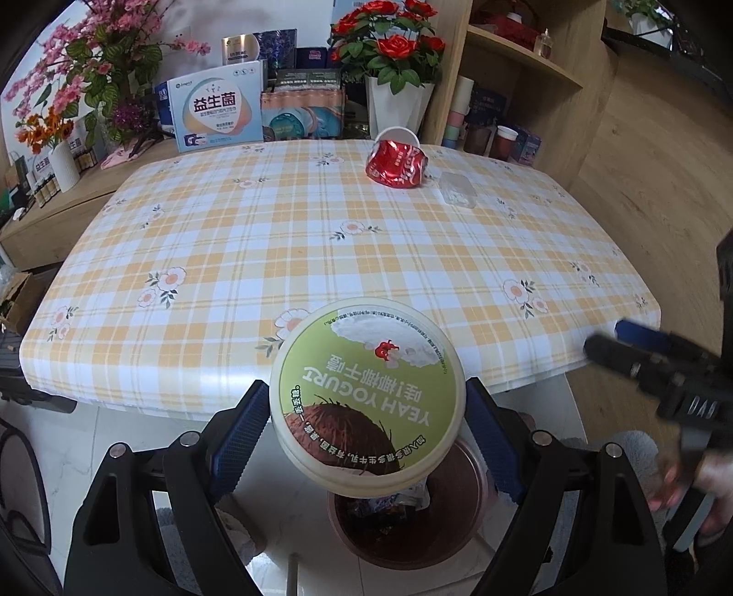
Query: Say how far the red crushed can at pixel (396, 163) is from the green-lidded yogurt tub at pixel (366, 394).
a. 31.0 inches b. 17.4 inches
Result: b.
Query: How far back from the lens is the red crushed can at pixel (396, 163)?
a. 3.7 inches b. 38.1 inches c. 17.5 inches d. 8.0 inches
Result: c.
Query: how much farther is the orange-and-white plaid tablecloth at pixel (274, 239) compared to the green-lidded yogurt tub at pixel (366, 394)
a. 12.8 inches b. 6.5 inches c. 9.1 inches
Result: c.
